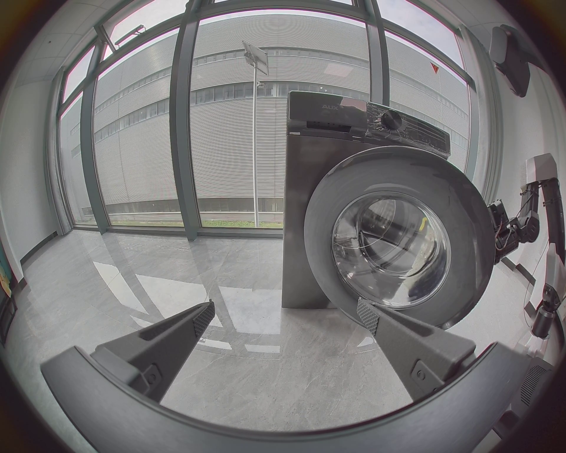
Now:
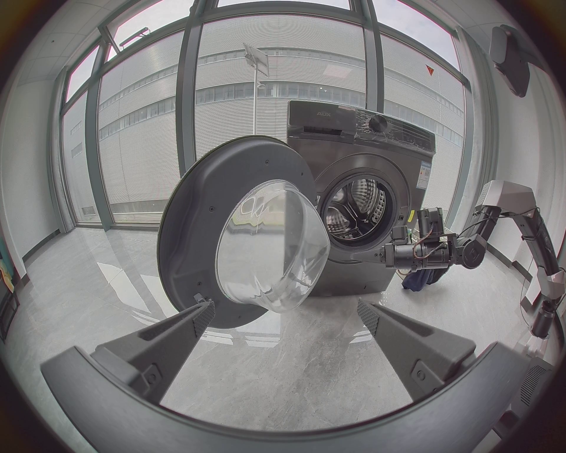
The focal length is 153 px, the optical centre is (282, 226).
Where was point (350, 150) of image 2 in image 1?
[359, 150]
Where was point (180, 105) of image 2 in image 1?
[174, 104]
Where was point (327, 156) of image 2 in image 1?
[334, 157]
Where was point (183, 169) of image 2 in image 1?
[177, 170]
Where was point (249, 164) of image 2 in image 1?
moved
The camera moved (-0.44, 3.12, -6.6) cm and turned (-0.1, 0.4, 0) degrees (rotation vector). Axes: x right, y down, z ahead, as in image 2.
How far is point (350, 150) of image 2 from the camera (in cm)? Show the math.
Same point in image 1: (359, 150)
Lens distortion: too large to triangulate
Depth by eye ~ 44.1 cm
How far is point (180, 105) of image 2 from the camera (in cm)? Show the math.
Same point in image 1: (174, 104)
Lens distortion: too large to triangulate
Depth by eye ~ 81.9 cm
